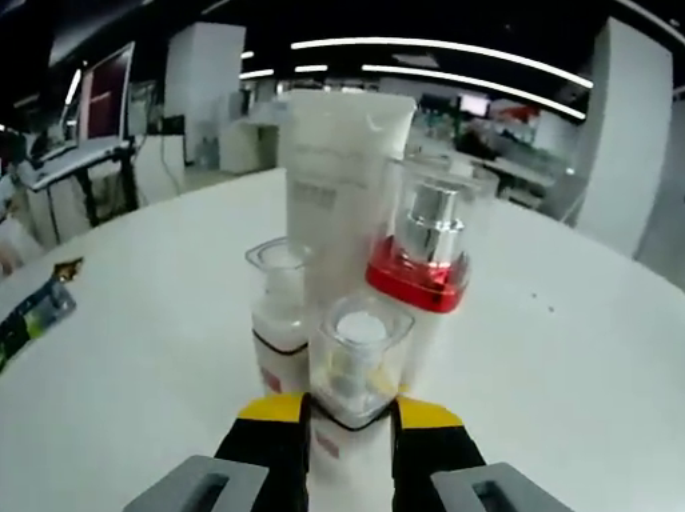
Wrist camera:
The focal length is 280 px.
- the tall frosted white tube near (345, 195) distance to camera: 11.1 centimetres
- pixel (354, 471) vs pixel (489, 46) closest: pixel (354, 471)
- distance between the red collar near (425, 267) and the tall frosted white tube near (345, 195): 4.2 centimetres
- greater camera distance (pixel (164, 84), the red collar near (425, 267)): pixel (164, 84)
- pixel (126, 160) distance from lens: 59.8 centimetres
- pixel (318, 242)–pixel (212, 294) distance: 20.1 centimetres
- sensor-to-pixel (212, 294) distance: 27.2 centimetres
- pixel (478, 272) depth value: 36.2 centimetres
